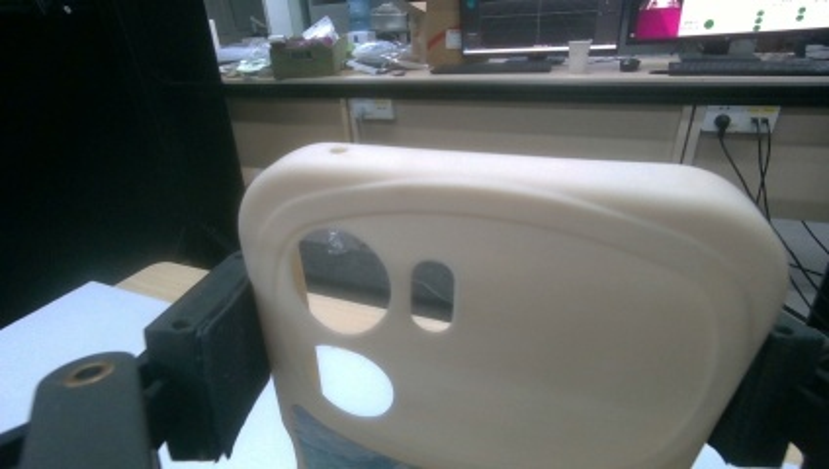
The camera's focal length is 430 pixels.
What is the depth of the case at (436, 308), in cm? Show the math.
Physical size ≈ 8.2 cm
Endpoints: (257, 297), (768, 330)
Size in the image = √((768 − 257)² + (330 − 297)²) = 512 px
Depth = focal length × physical size / size in the image = 430 × 8.2 / 512 = 6.9 cm
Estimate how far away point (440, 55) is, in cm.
177.6
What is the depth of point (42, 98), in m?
1.115
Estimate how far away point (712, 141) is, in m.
1.262
